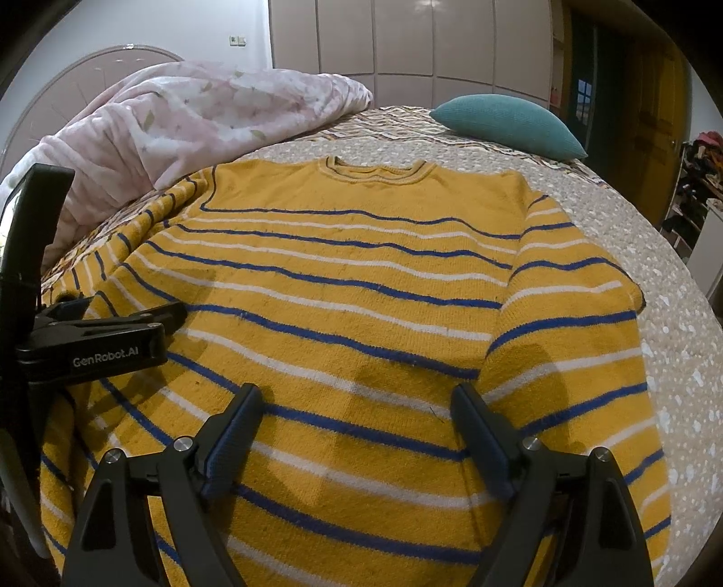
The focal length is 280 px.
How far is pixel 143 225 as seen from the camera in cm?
22.0

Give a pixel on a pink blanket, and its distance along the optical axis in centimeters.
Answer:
(180, 117), 36.8 centimeters

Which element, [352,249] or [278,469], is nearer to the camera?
[278,469]

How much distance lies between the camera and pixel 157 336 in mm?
108

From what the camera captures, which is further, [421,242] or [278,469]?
[421,242]

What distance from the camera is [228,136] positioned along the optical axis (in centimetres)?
46.0

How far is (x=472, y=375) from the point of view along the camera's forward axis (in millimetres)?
117

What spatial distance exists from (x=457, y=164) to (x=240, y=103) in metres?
0.49

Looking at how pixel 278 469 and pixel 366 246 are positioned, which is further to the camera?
pixel 366 246

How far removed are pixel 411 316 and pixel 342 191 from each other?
183 millimetres

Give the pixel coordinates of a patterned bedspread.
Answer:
[632,216]

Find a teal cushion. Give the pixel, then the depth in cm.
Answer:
(506, 121), 49.9 cm

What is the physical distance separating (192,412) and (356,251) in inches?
5.61

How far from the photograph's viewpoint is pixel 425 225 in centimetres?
20.7

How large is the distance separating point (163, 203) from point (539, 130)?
783 mm

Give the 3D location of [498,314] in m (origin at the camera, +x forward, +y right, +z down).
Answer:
(0.136, 0.076, 0.002)

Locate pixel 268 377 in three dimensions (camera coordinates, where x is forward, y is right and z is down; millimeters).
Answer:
(123, -41, 31)

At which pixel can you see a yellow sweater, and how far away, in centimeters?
(343, 316), 14.7 centimeters

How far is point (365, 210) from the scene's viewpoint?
0.23 m

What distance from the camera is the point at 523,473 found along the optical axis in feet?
0.19

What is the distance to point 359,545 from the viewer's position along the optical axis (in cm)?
6.8
